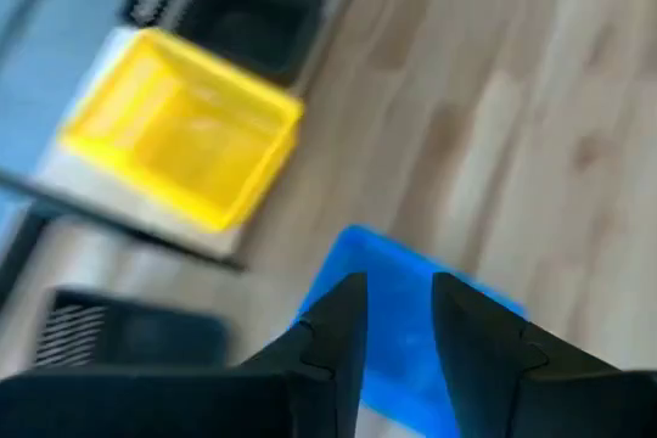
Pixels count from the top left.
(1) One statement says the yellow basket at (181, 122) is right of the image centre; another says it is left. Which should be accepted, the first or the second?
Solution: the second
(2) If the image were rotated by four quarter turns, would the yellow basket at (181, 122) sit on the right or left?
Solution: left
